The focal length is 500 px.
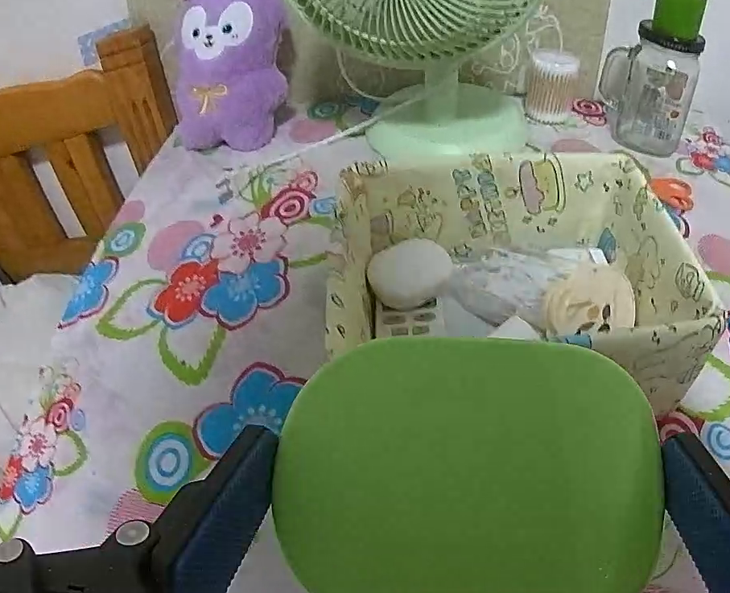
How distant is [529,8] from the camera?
0.323 meters

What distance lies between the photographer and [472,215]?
33.1cm

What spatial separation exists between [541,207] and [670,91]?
24.4 centimetres

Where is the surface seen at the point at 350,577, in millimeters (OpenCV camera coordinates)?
(-6, 60, 95)

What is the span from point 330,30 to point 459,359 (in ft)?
1.151

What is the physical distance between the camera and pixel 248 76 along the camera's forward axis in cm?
48.7

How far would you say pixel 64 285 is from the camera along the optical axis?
52.8 centimetres

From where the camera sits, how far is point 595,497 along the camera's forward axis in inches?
3.61

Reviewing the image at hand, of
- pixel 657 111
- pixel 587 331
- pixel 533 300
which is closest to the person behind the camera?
pixel 587 331

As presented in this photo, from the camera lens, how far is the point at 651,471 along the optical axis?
93mm

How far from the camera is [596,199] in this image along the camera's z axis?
1.045 ft

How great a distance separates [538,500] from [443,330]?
0.211 m

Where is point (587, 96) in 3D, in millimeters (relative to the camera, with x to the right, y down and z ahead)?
(281, -265, 561)

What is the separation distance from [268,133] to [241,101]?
0.053 metres

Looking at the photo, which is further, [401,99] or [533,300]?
[401,99]

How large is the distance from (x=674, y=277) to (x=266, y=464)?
0.241 metres

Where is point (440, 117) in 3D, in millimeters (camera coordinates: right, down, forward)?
(74, -187, 491)

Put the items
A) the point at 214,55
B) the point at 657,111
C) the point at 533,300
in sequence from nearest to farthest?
the point at 533,300
the point at 657,111
the point at 214,55

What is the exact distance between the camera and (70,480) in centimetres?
29.1

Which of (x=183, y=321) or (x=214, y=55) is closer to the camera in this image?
(x=183, y=321)

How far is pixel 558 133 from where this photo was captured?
0.499m

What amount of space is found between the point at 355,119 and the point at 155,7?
31.1 cm

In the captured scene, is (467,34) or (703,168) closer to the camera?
(467,34)
